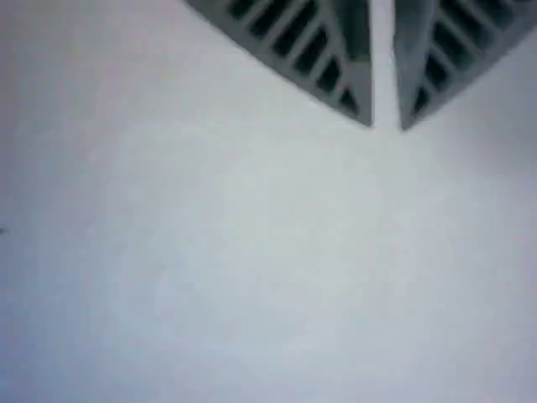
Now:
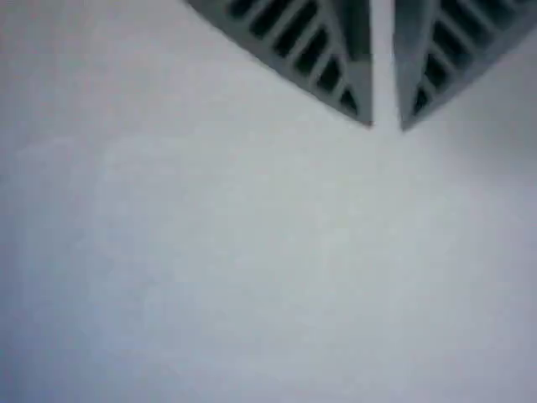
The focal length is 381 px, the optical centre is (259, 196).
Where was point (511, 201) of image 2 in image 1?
[503, 207]
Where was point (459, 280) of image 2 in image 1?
[451, 284]
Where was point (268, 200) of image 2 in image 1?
[264, 203]
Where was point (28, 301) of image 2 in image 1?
[25, 301]
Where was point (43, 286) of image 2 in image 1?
[40, 286]
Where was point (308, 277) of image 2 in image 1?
[303, 279]
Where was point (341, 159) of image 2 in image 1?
[337, 163]
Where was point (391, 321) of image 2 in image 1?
[384, 324]
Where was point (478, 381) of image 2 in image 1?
[469, 384]
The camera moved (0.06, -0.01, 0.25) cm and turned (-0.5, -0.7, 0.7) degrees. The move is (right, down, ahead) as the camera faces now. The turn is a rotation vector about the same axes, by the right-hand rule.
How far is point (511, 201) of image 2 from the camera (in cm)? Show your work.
Match in image 1: (503, 207)
Lens distortion: small
Without the rotation = (503, 207) rotated by (0.5, 0.7, -0.7) degrees = (510, 201)
Shift in x = 510 − 511 = -1 px, too small to triangulate
Depth by eye ≈ 19.2 cm
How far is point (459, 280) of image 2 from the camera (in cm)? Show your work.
Match in image 1: (451, 284)
Lens distortion: small
Without the rotation = (451, 284) rotated by (0.5, 0.7, -0.7) degrees = (458, 279)
Shift in x = 458 − 459 = -1 px, too small to triangulate
Depth by eye ≈ 17.5 cm
